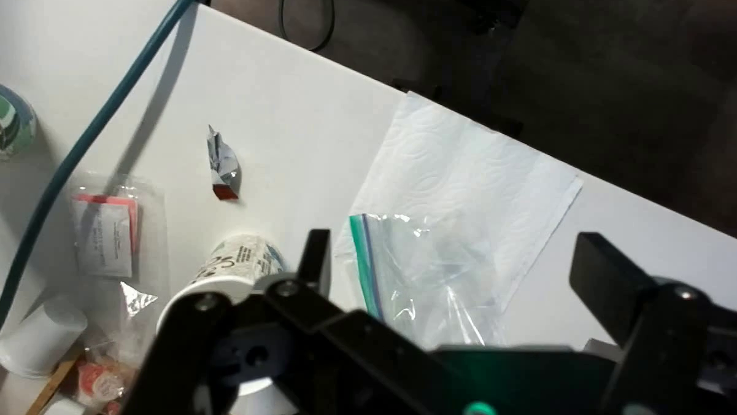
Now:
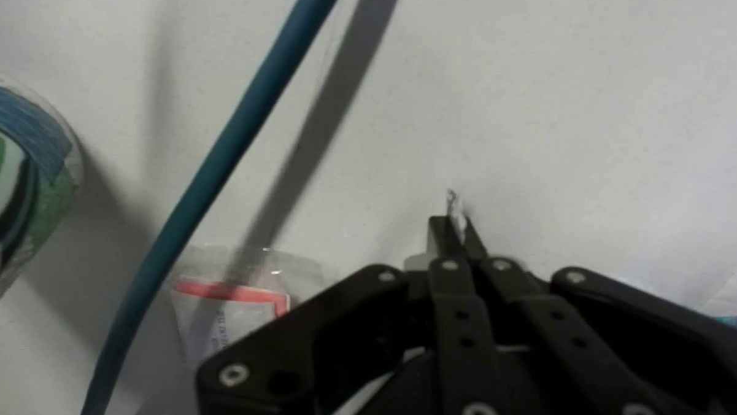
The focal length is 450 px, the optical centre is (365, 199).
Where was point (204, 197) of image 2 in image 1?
[93, 129]
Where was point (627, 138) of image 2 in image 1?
[289, 126]
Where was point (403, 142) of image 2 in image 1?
[190, 123]
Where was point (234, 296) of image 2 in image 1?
[107, 201]
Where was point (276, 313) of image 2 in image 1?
[129, 211]
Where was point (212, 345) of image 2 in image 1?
[93, 232]
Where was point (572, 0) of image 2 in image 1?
[252, 68]
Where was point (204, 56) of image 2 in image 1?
[100, 81]
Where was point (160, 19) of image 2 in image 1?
[82, 65]
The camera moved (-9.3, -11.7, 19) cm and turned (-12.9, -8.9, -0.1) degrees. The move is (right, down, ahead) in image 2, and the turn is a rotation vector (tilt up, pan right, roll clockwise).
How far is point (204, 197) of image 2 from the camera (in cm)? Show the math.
Match in image 1: (93, 129)
Lens distortion: small
Corrected for the turn = (93, 129) rotated by (12.9, 8.9, 0.1) degrees = (168, 29)
Parallax in y = 29 − 197 = -168 px
Pixels from centre = 29 − 199 = -170 px
Depth = (focal length × move down − pixels from centre × move ahead) / parallax = (450 × (-11.7) − (-170) × 19) / (-168) = (-5265 − (-3230)) / (-168) = -2035 / (-168) = 12.1 cm
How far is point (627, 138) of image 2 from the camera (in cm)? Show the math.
Match in image 1: (289, 126)
Lens distortion: small
Corrected for the turn = (289, 126) rotated by (12.9, 8.9, 0.1) degrees = (358, 18)
Parallax in x = 358 − 627 = -269 px
Pixels from centre = 358 − 365 = -7 px
Depth = (focal length × move right − pixels from centre × move ahead) / parallax = (450 × (-9.3) − (-7) × 19) / (-269) = (-4185 − (-133)) / (-269) = -4052 / (-269) = 15.1 cm
